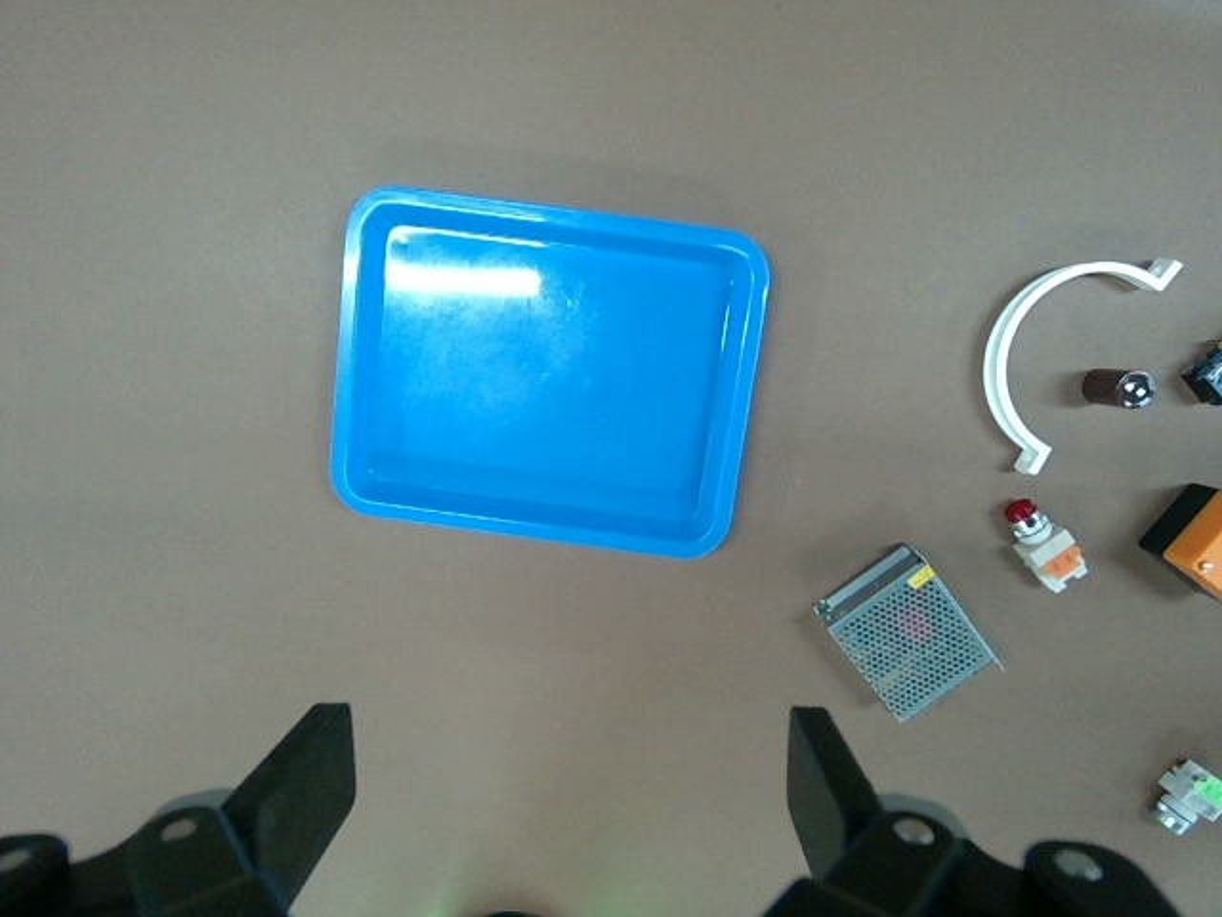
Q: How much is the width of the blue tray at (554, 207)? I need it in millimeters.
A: 335 mm
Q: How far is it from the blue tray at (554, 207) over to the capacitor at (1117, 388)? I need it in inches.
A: 18.3 in
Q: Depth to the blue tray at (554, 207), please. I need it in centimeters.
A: 59.9 cm
